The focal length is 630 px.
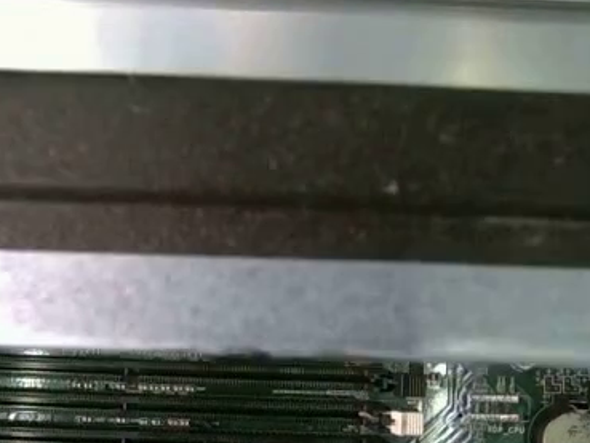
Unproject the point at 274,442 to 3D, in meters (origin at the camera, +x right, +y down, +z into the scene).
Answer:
(-0.006, 0.065, 0.183)

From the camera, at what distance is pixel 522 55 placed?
237 millimetres

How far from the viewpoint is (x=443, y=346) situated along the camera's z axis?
0.144 feet

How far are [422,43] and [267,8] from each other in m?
0.056

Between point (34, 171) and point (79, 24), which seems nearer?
point (34, 171)

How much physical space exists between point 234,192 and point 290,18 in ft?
0.659

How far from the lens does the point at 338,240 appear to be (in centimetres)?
4.3

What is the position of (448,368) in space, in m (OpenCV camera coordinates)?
(0.046, 0.045, 0.195)

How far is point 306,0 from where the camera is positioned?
23.2cm

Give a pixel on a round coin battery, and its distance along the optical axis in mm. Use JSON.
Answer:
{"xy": [578, 440], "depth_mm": 191}

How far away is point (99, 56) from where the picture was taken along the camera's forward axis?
22.3 cm

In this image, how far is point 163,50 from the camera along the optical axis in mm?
225

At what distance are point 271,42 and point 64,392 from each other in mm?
138

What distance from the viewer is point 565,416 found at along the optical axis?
19.2 centimetres

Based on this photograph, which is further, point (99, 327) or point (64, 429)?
point (64, 429)

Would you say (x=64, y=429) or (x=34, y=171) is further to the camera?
(x=64, y=429)

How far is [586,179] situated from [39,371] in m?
0.169

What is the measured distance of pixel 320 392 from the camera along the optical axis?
7.34 inches
